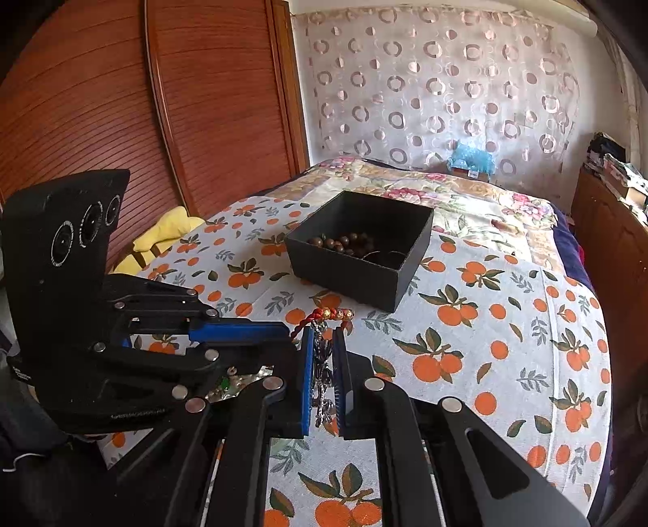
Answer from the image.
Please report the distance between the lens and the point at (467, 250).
29.1 cm

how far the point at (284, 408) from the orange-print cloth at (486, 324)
22.2 cm

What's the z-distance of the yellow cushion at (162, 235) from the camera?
61.4 cm

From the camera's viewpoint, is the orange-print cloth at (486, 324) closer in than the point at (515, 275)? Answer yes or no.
Yes

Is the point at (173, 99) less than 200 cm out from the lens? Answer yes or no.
Yes

